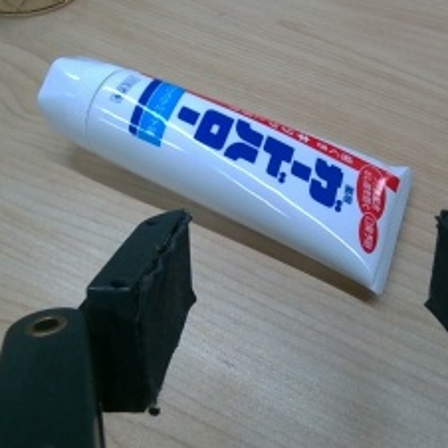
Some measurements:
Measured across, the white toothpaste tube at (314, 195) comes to 4.1 cm.
